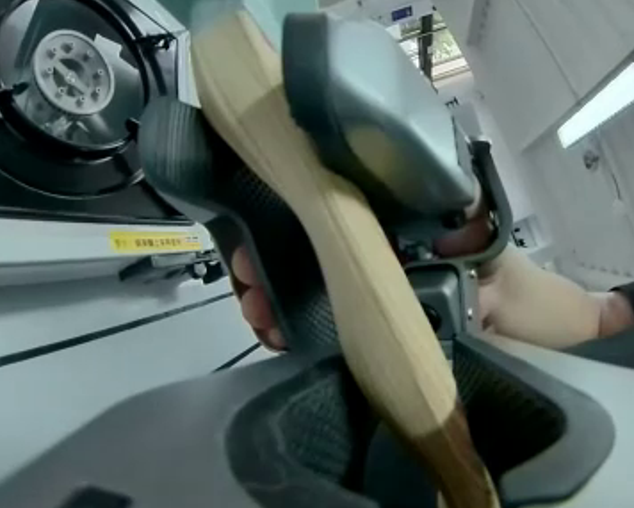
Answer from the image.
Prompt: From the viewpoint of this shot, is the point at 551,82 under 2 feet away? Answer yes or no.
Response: No.

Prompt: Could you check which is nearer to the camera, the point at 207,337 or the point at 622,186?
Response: The point at 207,337.

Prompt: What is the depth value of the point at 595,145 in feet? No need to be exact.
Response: 4 feet.

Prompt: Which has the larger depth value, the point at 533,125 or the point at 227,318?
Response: The point at 533,125.

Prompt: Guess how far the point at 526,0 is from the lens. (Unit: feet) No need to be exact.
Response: 4 feet.

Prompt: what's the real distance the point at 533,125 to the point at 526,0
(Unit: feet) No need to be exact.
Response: 5 feet.

